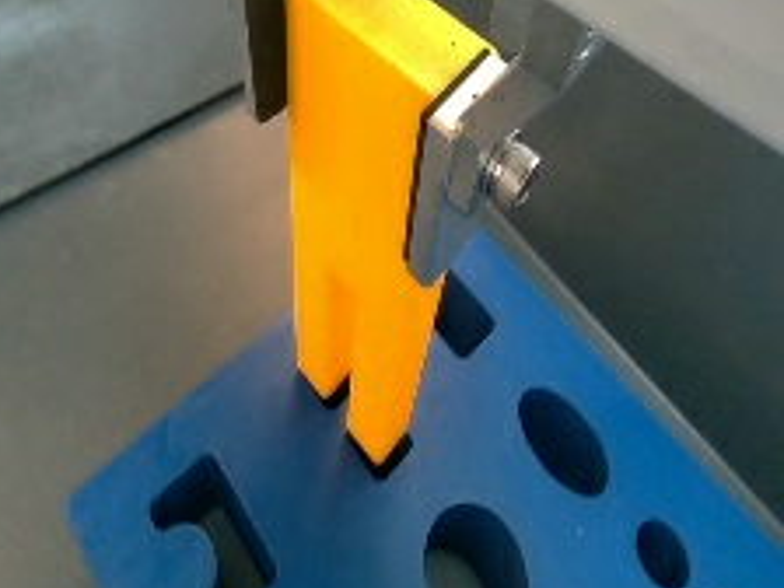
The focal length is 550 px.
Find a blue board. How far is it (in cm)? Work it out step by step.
Position in the image: (544, 540)
Opposite edges: (92, 477), (712, 477)
Size in pixels = 712 - 92 = 620 px
True size ~ 27.5 cm
Depth = focal length * true size / size in pixels = 550 * 27.5 / 620 = 24.4 cm
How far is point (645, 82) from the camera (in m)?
0.30
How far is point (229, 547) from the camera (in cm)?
26.1
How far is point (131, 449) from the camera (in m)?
0.23
